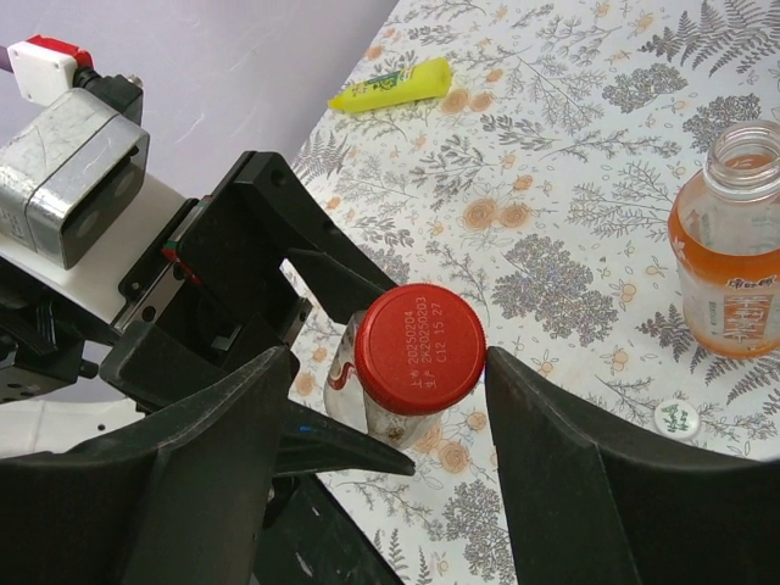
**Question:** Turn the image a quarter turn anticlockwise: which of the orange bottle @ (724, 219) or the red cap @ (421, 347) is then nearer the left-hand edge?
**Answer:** The orange bottle

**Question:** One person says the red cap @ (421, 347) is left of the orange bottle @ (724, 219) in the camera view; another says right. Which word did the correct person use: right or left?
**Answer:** Left

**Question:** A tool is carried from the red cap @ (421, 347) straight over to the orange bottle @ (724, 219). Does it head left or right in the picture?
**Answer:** Right

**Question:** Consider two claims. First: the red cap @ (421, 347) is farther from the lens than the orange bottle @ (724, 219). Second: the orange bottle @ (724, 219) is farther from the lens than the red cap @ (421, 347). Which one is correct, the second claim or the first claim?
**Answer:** The second claim

